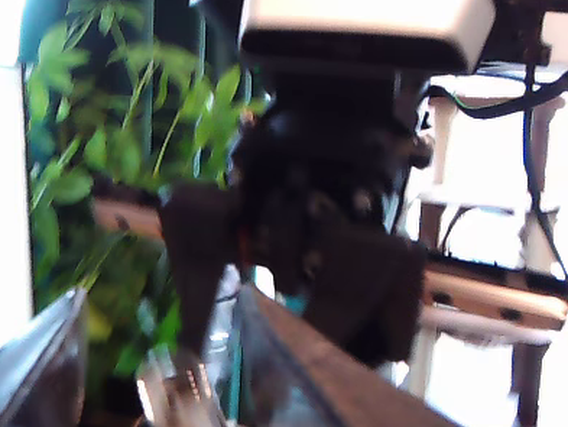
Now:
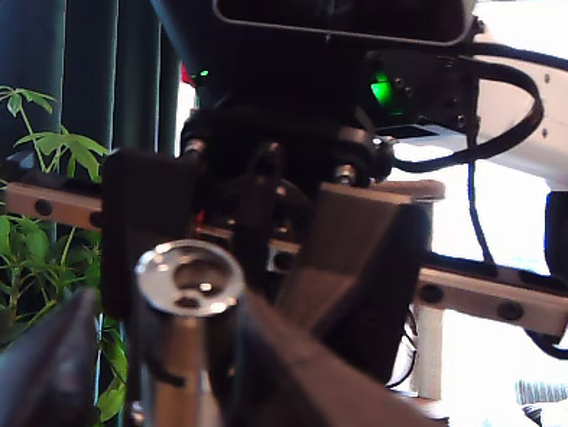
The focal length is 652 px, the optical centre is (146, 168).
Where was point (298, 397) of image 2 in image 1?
on the gripper
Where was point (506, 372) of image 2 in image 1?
out of view
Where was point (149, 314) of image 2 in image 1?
on the gripper
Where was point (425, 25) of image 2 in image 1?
moved
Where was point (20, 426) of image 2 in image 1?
on the gripper
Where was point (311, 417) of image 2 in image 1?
on the gripper
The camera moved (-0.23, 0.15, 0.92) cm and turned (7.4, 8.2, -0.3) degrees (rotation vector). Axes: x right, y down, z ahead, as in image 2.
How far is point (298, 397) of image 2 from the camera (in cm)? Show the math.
In image 1: it moves with the camera, so can't triangulate
Depth: about 8.9 cm
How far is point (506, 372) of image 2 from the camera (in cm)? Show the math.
In image 1: out of view, so can't triangulate
Depth: about 233.0 cm
